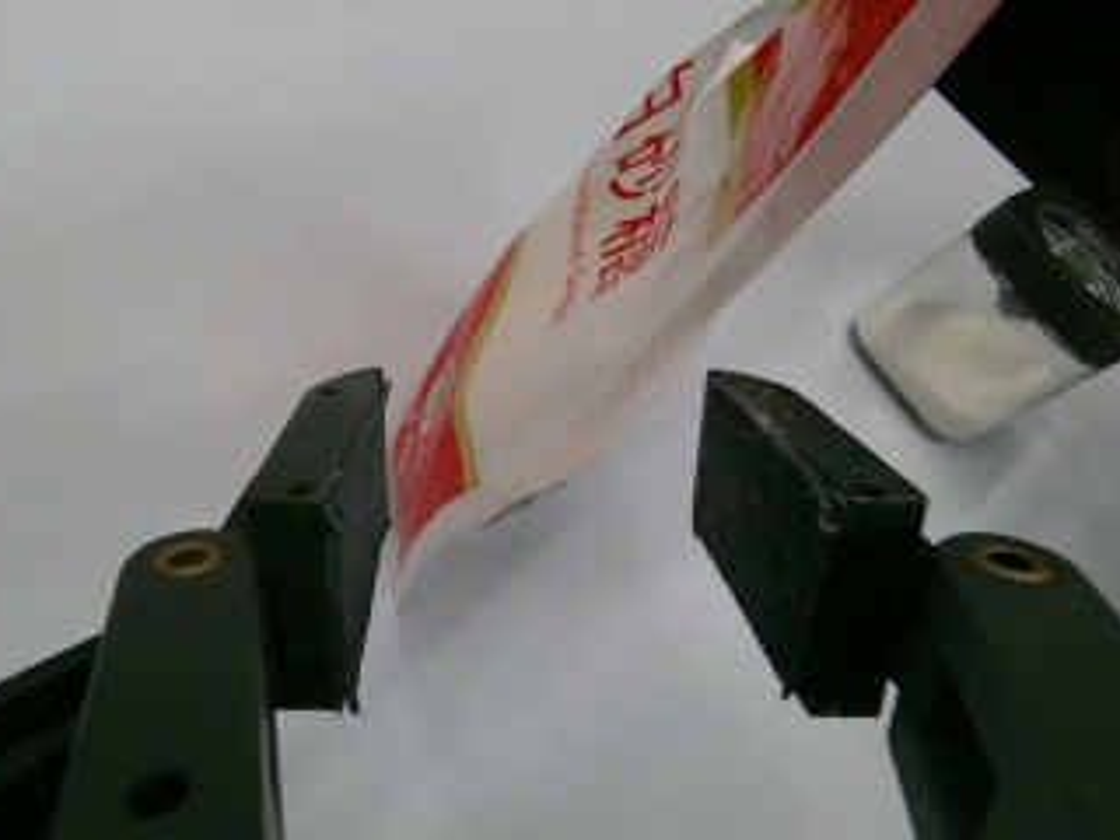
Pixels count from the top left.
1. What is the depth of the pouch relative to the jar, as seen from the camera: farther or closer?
closer
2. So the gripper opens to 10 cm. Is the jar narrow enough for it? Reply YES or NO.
YES
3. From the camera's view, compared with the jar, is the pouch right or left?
left
